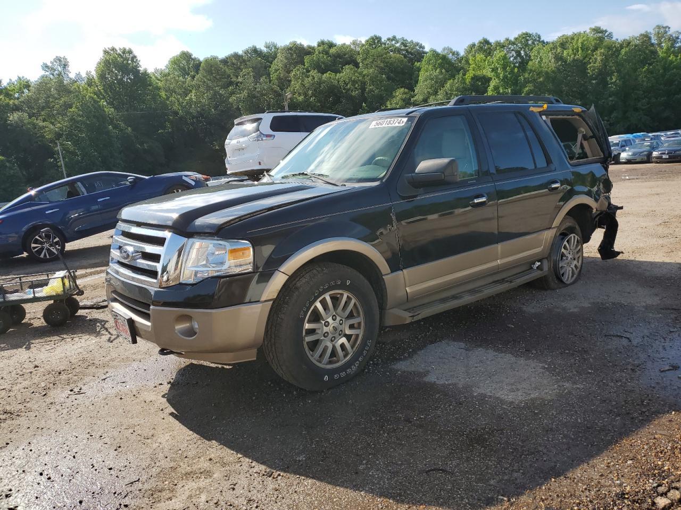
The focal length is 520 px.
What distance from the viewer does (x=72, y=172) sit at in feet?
201

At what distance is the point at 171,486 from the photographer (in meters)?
2.77

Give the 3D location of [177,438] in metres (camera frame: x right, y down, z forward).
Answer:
(-1.03, 1.16, 3.27)

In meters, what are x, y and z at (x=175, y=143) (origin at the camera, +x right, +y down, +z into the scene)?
(-24.37, -16.44, 76.25)

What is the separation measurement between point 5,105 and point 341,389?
78934 mm

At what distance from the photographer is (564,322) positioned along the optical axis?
4816 mm

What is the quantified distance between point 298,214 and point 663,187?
16.0 m

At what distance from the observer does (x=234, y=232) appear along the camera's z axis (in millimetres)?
3250

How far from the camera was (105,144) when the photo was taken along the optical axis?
63.8 m

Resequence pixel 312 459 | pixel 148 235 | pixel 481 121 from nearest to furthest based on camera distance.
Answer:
pixel 312 459 < pixel 148 235 < pixel 481 121

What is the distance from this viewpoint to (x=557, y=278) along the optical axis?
225 inches

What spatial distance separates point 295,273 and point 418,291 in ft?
3.77

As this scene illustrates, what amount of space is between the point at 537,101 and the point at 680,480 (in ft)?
13.9

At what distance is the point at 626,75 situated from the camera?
66.2m

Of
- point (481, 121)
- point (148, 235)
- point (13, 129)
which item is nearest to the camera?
point (148, 235)

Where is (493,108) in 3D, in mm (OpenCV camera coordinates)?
(1470, -1409, 4969)

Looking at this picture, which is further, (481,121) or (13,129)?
(13,129)

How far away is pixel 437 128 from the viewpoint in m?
4.41

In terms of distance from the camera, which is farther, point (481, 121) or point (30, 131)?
point (30, 131)

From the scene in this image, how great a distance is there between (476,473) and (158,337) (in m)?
2.09

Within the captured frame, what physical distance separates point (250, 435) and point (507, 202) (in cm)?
307

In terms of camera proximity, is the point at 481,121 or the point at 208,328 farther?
the point at 481,121

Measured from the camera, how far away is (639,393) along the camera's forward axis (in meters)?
3.40
